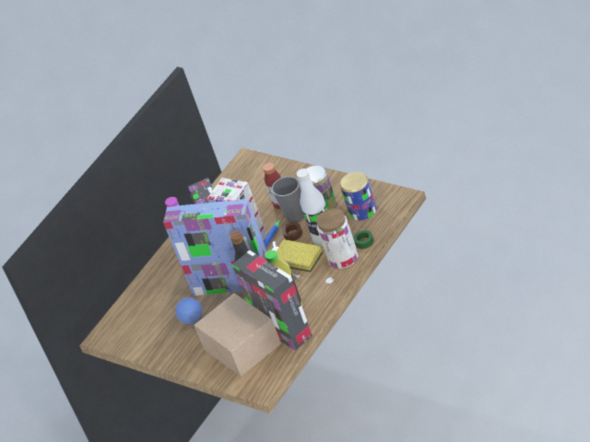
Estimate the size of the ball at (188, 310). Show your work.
True size ≈ 6.4 cm
Endpoints: (188, 297), (188, 323)
Apparent size = 323 − 297 = 26 px
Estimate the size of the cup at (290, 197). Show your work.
True size ≈ 11.9 cm
Endpoints: (281, 178), (302, 219)
Apparent size = √((302 − 281)² + (219 − 178)²) = 46 px
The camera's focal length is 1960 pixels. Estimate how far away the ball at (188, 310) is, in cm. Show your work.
Depth = focal length × true size / apparent size = 1960 × 6.4 / 26 = 482.5 cm
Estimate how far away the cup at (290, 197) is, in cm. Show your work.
Depth = focal length × true size / apparent size = 1960 × 11.9 / 46 = 507.0 cm
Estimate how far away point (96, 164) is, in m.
5.049
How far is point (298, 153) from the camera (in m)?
6.477
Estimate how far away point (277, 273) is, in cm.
463.9
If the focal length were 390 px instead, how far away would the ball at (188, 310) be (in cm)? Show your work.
Depth = focal length × true size / apparent size = 390 × 6.4 / 26 = 96.0 cm
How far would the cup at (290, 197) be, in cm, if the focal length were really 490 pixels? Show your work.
Depth = focal length × true size / apparent size = 490 × 11.9 / 46 = 126.8 cm
